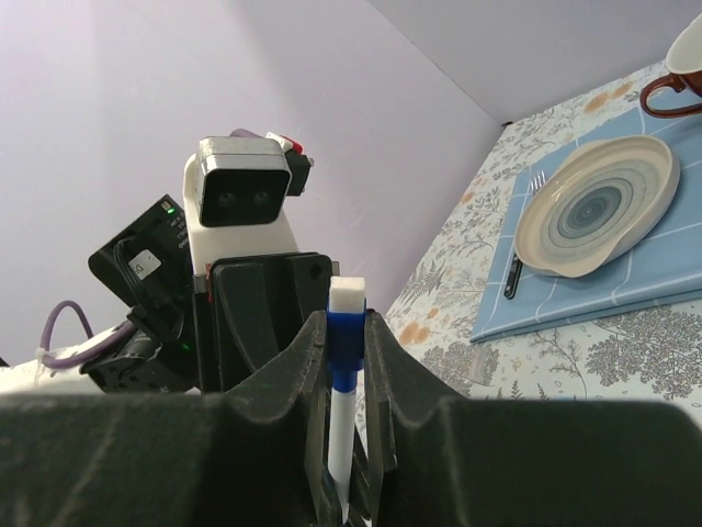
Input: What is the depth value of the spot at (678, 21) (meters)?
Output: ~0.525 meters
Input: Please tell me the depth of the spot at (251, 129) as seen from the camera. Use meters.
Output: ~0.751 meters
Input: Tell which is farther away: the spot at (659, 203) or the spot at (344, 27).
Output: The spot at (344, 27)
Input: Work out how far the spot at (452, 154) is from the camera's viewpoint. Use meters.
Output: ~0.877 meters
Input: How far into the scene is the spot at (556, 41), counting from the camera (meters)?
Output: ~0.649 meters
